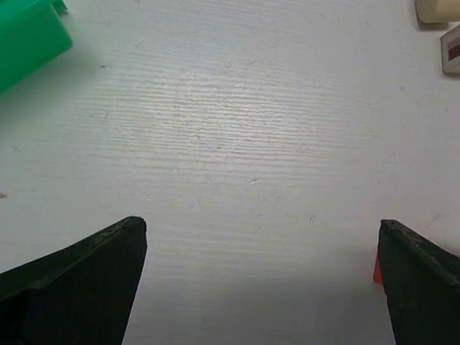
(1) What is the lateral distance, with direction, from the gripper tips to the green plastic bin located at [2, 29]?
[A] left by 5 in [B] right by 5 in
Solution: A
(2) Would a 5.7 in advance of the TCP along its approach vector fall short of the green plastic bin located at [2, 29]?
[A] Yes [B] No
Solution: B
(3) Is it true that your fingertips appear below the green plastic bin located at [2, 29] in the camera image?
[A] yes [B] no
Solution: A
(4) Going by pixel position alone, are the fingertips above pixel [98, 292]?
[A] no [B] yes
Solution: B
